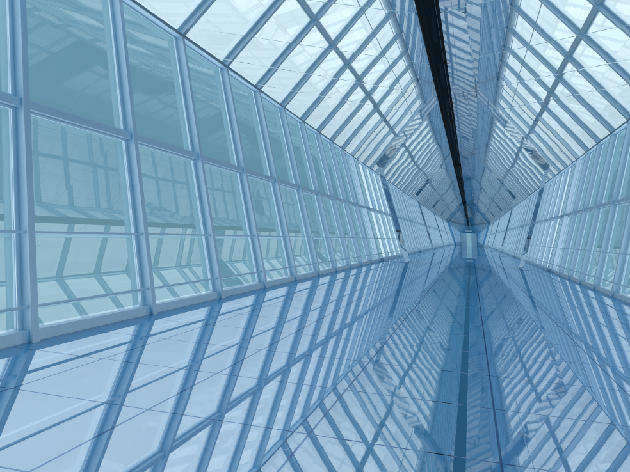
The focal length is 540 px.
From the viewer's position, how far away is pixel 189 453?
3118 mm

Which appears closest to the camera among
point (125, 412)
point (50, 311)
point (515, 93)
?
point (125, 412)

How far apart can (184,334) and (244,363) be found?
1.36 metres

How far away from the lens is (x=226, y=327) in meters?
6.69

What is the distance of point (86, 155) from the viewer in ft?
144

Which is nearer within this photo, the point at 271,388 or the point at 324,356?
the point at 271,388

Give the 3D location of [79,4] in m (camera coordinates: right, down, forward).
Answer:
(-21.93, -20.67, 46.42)

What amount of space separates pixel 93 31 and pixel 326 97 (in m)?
41.7

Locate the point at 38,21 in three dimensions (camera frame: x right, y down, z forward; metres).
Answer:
(-25.82, -19.25, 47.18)

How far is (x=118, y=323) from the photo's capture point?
6.54 meters

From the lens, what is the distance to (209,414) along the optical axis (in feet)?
12.2

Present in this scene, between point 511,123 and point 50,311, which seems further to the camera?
point 50,311

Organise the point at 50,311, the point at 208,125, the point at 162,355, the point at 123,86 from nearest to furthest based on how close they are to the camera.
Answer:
the point at 162,355
the point at 123,86
the point at 208,125
the point at 50,311

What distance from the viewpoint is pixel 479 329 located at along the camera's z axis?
746cm

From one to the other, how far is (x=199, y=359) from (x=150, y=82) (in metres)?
40.9

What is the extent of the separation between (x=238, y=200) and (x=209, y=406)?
28960mm

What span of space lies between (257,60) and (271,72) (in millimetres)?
857

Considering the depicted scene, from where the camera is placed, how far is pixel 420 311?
888 centimetres

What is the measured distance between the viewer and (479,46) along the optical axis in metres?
7.08

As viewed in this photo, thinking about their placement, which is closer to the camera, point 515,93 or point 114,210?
point 515,93

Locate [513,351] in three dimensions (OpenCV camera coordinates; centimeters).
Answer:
(204, 112, 617)

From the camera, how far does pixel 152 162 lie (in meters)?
39.5

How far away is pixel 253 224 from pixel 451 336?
5.38 m
